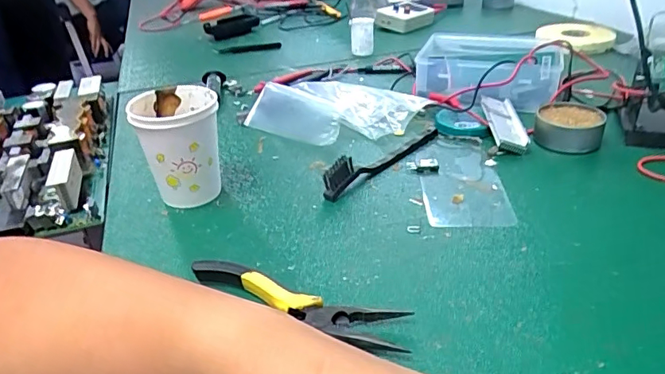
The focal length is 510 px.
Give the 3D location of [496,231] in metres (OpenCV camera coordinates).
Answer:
(0.128, 0.034, 0.395)

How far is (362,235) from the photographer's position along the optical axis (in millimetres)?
400

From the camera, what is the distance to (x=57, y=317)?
24.9 centimetres

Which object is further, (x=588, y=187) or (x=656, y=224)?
(x=588, y=187)

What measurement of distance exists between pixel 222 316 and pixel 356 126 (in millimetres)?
365

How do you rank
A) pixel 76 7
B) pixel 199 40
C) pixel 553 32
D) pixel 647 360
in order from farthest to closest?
pixel 76 7 > pixel 199 40 > pixel 553 32 > pixel 647 360

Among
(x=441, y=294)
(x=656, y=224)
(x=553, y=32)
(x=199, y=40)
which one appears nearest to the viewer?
(x=441, y=294)

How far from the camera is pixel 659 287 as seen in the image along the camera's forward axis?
0.334 meters

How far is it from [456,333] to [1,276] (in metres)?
0.264

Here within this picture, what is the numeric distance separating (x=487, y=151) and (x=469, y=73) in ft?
0.451

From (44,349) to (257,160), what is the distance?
0.303m

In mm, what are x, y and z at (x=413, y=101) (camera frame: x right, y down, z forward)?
(92, -98, 579)

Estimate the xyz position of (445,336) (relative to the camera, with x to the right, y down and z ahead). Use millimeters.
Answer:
(69, 92, 311)

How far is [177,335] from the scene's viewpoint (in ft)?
0.724

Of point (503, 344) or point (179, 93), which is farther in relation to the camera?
point (179, 93)

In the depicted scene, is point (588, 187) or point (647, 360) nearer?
point (647, 360)

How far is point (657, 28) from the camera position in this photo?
65.1 centimetres

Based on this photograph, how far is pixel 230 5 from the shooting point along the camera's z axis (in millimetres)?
1150

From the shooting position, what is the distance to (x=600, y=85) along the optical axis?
593 millimetres

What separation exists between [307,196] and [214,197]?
0.083 m

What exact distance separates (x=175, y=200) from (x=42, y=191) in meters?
0.143

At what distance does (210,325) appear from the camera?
0.720 feet

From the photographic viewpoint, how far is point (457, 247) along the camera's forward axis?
37.9 centimetres
